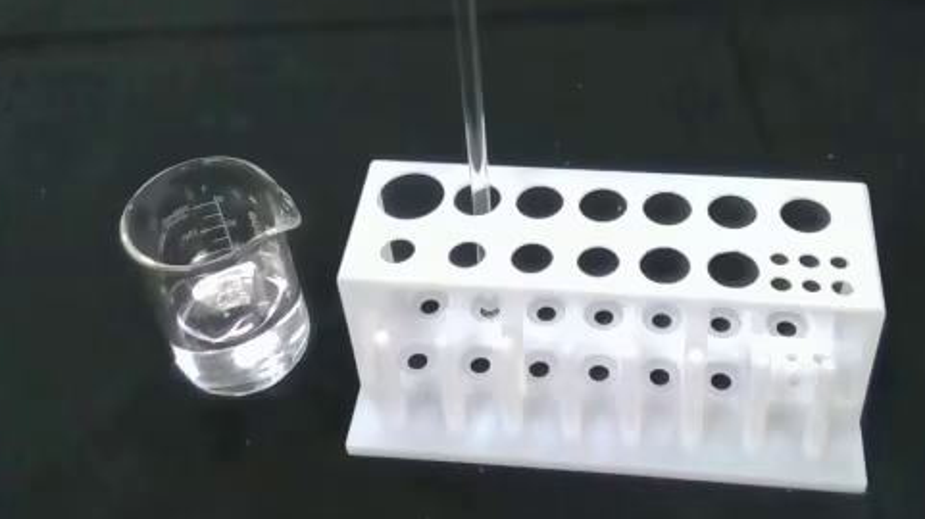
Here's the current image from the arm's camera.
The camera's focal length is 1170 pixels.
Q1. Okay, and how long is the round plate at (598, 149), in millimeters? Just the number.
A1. not visible

